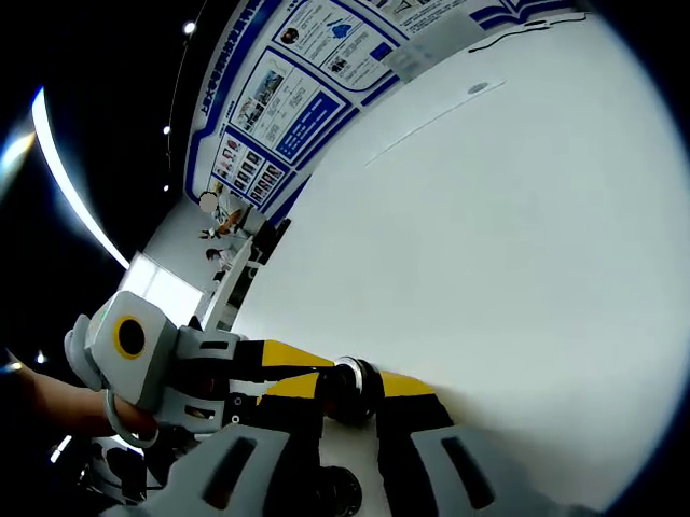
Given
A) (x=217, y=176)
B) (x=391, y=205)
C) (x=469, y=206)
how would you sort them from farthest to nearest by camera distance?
(x=217, y=176)
(x=391, y=205)
(x=469, y=206)

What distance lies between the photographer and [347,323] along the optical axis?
7.43 inches

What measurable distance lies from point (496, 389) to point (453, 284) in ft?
0.22

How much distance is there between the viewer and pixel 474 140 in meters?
0.18

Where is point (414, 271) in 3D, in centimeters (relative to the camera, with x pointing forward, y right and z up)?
(16.1, 4.7, -0.4)

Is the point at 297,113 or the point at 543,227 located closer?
the point at 543,227

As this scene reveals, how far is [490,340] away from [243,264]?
2.04 metres

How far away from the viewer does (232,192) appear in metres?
3.19

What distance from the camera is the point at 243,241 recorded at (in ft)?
7.01

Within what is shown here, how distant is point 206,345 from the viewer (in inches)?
5.40

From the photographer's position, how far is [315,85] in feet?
5.31

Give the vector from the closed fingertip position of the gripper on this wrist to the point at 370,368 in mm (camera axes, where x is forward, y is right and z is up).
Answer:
(2, 9, 0)

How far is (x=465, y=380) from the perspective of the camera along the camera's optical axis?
9.0 centimetres

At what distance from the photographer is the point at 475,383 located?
85 mm

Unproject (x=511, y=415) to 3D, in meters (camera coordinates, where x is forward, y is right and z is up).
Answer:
(0.062, 0.068, -0.063)

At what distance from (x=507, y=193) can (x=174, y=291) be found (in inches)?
176.65

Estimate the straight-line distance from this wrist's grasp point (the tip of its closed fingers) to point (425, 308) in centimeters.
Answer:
5.7

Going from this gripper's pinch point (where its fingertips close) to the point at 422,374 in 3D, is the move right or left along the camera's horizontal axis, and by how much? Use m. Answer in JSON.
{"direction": "right", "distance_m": 0.036}

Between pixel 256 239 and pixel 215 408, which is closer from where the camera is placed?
pixel 215 408

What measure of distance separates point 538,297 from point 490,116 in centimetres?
21.5

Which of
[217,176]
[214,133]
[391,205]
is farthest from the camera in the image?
[217,176]

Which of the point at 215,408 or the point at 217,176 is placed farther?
the point at 217,176

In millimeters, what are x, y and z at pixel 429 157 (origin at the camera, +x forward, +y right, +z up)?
(231, 93, 126)

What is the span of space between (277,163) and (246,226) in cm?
92.7

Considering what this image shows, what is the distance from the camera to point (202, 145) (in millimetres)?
2430

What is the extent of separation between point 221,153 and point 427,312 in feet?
11.16

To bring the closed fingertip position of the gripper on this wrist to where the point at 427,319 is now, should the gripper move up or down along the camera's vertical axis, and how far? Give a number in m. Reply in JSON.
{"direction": "up", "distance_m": 0.030}
